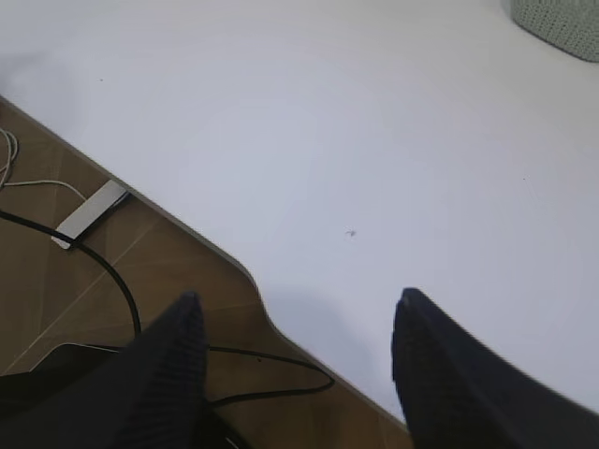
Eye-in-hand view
Judging from the image, how far is the spot at pixel (444, 193) from the white power strip near (88, 213)? Answer in a sentence.
The spot at pixel (444, 193) and the white power strip near (88, 213) sit about 1.003 m from each other.
What distance is the spot at pixel (444, 193) from the camera at? Answer in a sentence.
Relative to the camera, the spot at pixel (444, 193) sits at a depth of 0.388 m.
checking depth order, the spot at pixel (59, 333) or the spot at pixel (235, 185) nearer the camera? Answer in a sentence.
Out of the spot at pixel (59, 333) and the spot at pixel (235, 185), closest to the camera is the spot at pixel (235, 185).
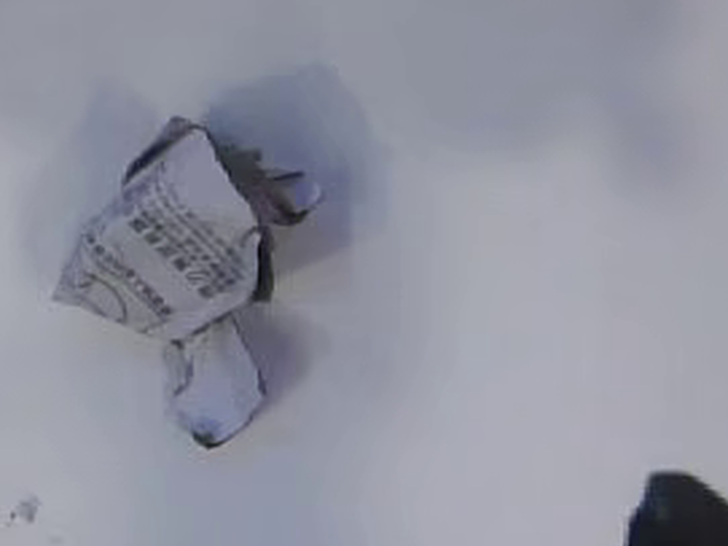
Judging from the image, how far is the spot at pixel (444, 377) from the white paper wad near (175, 278)? Answer in a sentence.
The spot at pixel (444, 377) and the white paper wad near (175, 278) sit about 0.060 m from each other.
What distance is the white paper wad near (175, 278) from the camera at? Answer in a sentence.
Relative to the camera, the white paper wad near (175, 278) sits at a depth of 0.259 m.
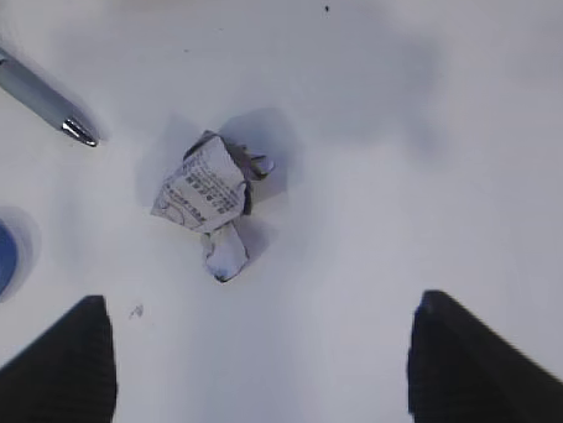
Judging from the image, how far is the white printed paper wad near (207, 199) from the spot at pixel (109, 103)? Answer in a sentence.
The white printed paper wad near (207, 199) and the spot at pixel (109, 103) sit about 0.067 m from each other.
What distance is the white printed paper wad near (207, 199) from the camera at? Answer in a sentence.
Relative to the camera, the white printed paper wad near (207, 199) sits at a depth of 0.258 m.
